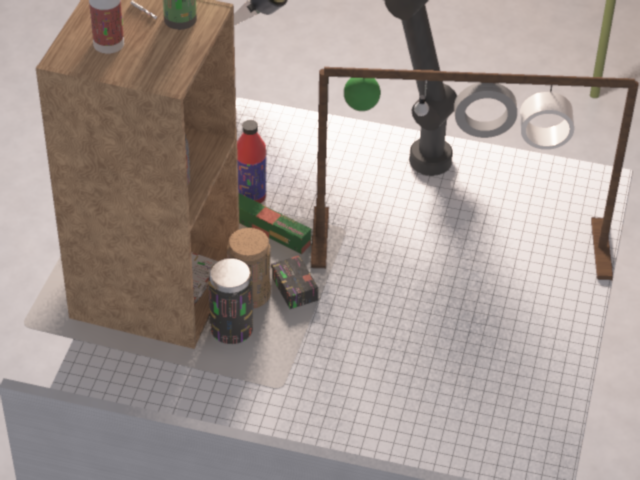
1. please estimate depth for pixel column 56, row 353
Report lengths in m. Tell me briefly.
Somewhere near 4.19 m.
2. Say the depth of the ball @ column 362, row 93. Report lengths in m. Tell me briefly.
2.96 m or so.
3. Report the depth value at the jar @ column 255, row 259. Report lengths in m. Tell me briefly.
About 3.04 m.
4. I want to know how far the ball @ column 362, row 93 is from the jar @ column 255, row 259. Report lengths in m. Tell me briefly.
Looks like 0.36 m.
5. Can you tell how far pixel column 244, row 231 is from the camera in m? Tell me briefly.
Somewhere near 3.07 m.
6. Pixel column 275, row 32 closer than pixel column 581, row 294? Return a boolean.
false
